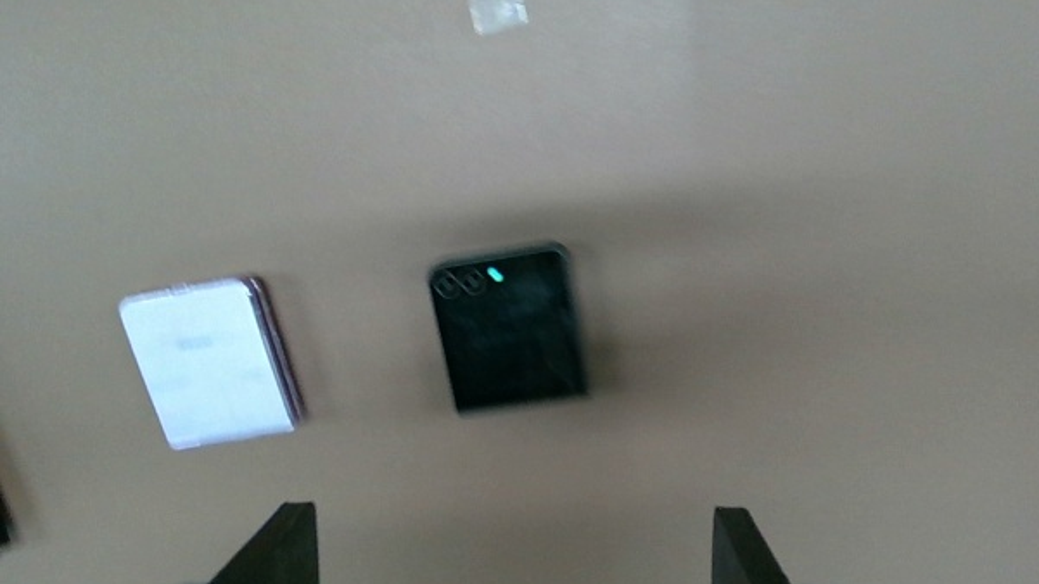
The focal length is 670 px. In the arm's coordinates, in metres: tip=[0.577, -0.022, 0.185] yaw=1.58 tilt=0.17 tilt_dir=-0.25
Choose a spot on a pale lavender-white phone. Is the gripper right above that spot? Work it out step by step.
Pale lavender-white phone: at (208, 361)
Where the gripper would land: (553, 302)
Gap right in the picture ≈ -0.182 m
Gap up in the picture ≈ -0.031 m
Picture right, in the arm's axes = (cos(yaw), sin(yaw)) = (cos(1.58), sin(1.58)) = (-0.009, 1.000)
Picture up, in the arm's axes = (-sin(yaw), cos(yaw)) = (-1.000, -0.009)
Move = gap right * picture right + gap up * picture up = -0.182 * (-0.009, 1.000) + (-0.031) * (-1.000, -0.009) = (0.033, -0.182) m
Goal = tip + move = (0.577, -0.022) + (0.033, -0.182) = (0.610, -0.204) m
Length of the move = sqrt(0.033^2 + (-0.182)^2) = 0.185 m
Lined up (within 0.02 m)? 0.185 >= 0.02, so no
